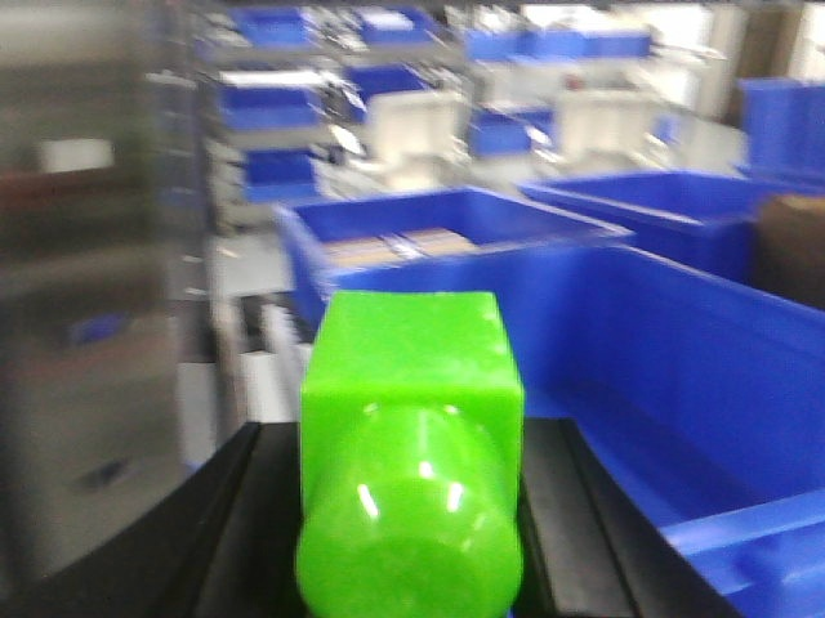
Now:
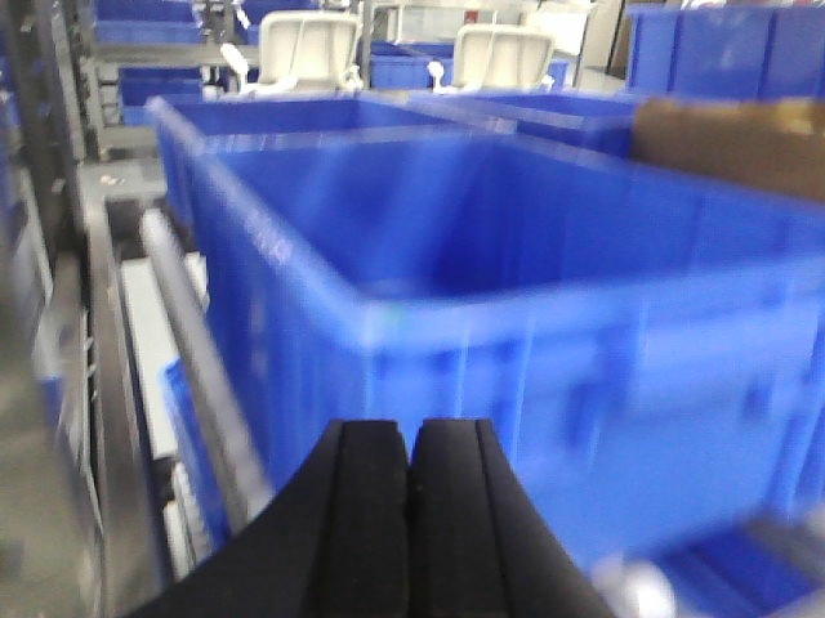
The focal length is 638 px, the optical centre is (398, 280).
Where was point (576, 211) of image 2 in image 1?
[700, 328]
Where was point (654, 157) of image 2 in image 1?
[781, 255]
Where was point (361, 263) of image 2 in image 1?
hidden
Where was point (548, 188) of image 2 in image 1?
[668, 300]
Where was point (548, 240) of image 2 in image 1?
[671, 352]
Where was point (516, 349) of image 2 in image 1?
hidden
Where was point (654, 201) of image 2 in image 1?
[786, 328]
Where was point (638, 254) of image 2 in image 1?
[772, 380]
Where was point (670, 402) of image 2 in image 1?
out of view
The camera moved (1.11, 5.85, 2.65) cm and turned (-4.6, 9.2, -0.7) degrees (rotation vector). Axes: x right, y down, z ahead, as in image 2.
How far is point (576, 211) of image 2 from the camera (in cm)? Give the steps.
Same point in image 1: (700, 328)
Lens distortion: small
Without the rotation = (700, 328) rotated by (4.6, -9.2, 0.7) degrees = (582, 278)
Shift in y = 278 - 211 = 67 px
Pixels from centre = 278 - 280 = -2 px
Depth = (focal length × move down - pixels from centre × move ahead) / shift = (638 × 5.85 - (-2) × 2.65) / 67 = (3732.3 - (-5.3)) / 67 = 3737.6 / 67 = 55.8 cm
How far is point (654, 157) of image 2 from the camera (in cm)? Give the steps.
Same point in image 1: (781, 255)
Lens distortion: small
Without the rotation = (781, 255) rotated by (4.6, -9.2, 0.7) degrees = (655, 211)
Shift in y = 211 - 157 = 54 px
Pixels from centre = 211 - 280 = -69 px
Depth = (focal length × move down - pixels from centre × move ahead) / shift = (638 × 5.85 - (-69) × 2.65) / 54 = (3732.3 - (-182.85)) / 54 = 3915.15 / 54 = 72.5 cm
